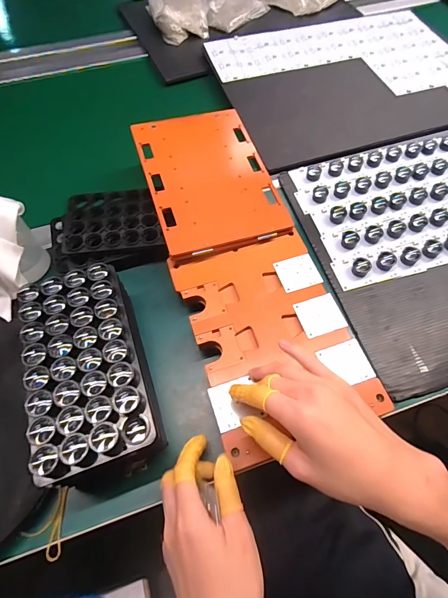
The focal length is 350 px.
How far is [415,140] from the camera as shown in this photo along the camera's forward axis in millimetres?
539

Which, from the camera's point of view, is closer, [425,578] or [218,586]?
[218,586]

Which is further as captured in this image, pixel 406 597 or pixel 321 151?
pixel 321 151

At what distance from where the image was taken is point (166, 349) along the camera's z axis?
0.424 m

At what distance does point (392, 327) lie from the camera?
41.6 cm

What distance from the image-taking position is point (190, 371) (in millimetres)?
411

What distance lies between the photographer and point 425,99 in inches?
24.04

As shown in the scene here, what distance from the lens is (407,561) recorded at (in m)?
0.425

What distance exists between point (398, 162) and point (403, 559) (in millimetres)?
541

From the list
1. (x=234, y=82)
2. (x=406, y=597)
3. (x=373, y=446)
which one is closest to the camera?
(x=373, y=446)

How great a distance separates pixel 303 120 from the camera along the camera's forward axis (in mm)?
681

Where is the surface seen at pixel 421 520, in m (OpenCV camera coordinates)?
(0.139, 0.155, 0.248)

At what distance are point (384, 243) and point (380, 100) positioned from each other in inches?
13.20

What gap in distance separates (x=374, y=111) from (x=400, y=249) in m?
0.335

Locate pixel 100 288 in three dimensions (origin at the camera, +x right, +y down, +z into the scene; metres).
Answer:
(-0.126, -0.011, 0.364)

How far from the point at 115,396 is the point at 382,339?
0.297 m

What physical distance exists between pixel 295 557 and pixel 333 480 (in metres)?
0.228

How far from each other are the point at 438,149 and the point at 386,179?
117 millimetres

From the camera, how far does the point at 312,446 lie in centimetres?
26.4

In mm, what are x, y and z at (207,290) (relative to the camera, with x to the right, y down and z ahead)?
(-20, -10, 418)

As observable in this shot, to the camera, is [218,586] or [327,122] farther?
[327,122]

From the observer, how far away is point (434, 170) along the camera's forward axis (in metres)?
0.522

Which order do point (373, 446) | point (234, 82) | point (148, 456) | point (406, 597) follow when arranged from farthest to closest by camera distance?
1. point (234, 82)
2. point (406, 597)
3. point (148, 456)
4. point (373, 446)
